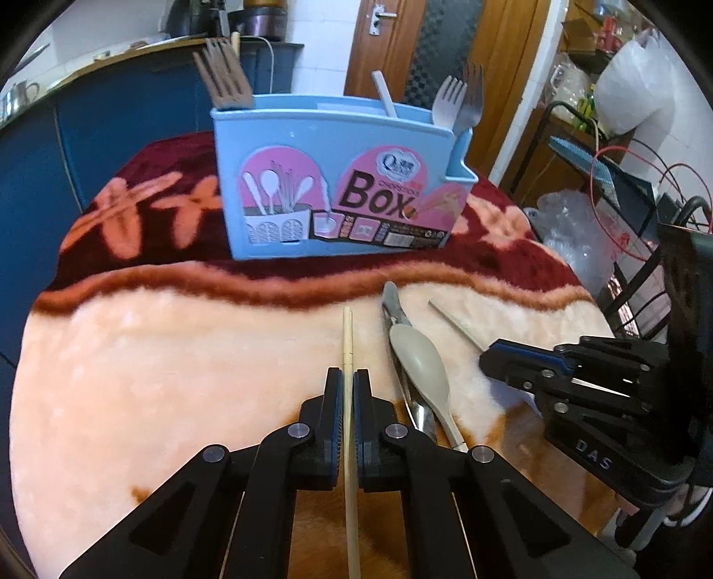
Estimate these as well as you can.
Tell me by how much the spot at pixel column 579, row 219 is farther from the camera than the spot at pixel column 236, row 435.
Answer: Approximately 8.9 inches.
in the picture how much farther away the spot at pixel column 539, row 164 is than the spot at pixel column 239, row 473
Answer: Approximately 20.0 inches.
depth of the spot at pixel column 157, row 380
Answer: Approximately 4.7 inches.
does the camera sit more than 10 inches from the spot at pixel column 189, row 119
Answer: Yes.
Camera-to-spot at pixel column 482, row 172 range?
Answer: Approximately 49.3 inches.
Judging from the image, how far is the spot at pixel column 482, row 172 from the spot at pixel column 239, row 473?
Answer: Approximately 63.2 inches.
